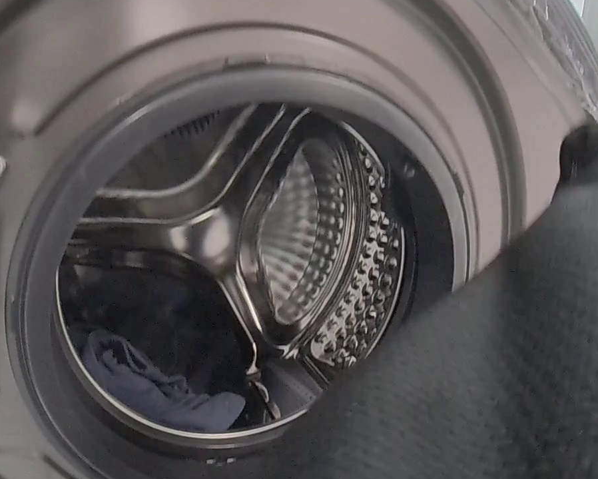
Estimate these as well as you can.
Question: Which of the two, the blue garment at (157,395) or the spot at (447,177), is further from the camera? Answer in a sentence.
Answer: Of the pair the blue garment at (157,395) and the spot at (447,177), the one farther out is the blue garment at (157,395).

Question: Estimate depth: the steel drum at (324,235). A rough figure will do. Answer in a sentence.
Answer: Along the camera's viewing axis, the steel drum at (324,235) is 55 cm out.

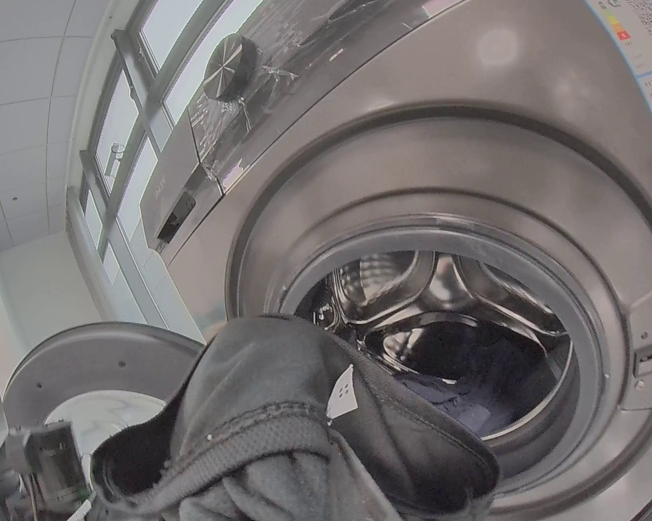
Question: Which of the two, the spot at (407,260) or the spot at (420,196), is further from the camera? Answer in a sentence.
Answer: Of the pair the spot at (407,260) and the spot at (420,196), the one farther out is the spot at (407,260).

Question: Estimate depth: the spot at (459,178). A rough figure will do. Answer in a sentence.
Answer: Along the camera's viewing axis, the spot at (459,178) is 15 cm out.

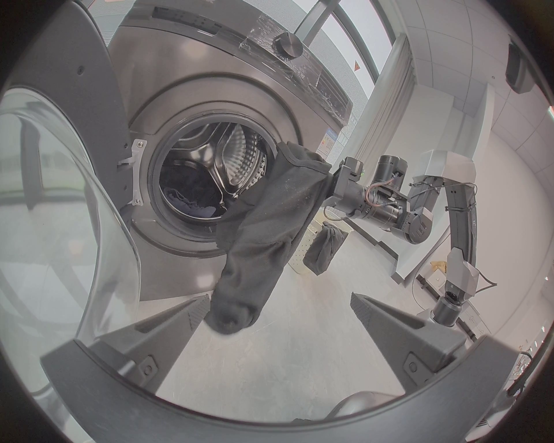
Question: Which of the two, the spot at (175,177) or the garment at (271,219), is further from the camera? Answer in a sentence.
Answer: Of the pair the spot at (175,177) and the garment at (271,219), the one farther out is the spot at (175,177).

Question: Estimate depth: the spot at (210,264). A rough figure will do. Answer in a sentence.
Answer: Along the camera's viewing axis, the spot at (210,264) is 45 cm out.

